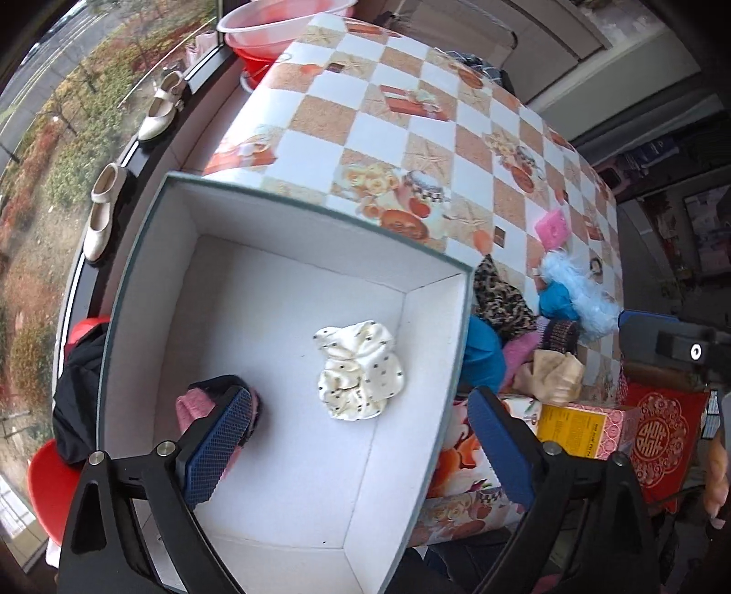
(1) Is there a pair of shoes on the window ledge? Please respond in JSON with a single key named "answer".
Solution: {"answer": "yes"}
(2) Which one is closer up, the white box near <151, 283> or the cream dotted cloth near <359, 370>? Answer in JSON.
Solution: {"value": "white box"}
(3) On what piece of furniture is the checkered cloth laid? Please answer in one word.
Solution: Table
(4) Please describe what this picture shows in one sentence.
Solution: A gripper is positioned over an open, light-coloured box holding a few fabric items, beside a table with a checkered covering and a window overlooking greenery and a road.
